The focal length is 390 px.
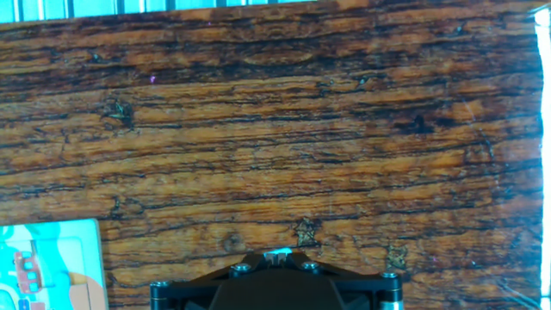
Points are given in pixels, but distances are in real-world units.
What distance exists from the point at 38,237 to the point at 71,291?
0.051m

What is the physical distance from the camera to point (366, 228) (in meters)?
0.318

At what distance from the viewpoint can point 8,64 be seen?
0.308 meters

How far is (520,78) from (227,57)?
0.232 m

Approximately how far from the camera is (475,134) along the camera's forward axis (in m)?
0.313

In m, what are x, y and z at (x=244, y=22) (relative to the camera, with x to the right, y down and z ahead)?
(-0.027, -0.108, 0.305)

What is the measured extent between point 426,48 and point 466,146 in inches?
3.32

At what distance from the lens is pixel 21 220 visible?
1.043 ft

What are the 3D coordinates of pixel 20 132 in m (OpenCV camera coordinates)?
(-0.207, -0.023, 0.312)

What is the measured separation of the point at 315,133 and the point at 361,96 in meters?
0.046

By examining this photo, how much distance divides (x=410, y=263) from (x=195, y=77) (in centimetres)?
23.0

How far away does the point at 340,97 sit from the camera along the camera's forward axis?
0.310m

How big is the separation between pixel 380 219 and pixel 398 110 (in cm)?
8.9

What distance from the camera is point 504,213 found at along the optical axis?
1.041 feet

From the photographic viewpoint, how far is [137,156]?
1.030 ft

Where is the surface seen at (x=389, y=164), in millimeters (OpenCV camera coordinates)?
(89, 3, 314)

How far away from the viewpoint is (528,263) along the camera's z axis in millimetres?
321

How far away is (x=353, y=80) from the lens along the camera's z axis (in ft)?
1.013
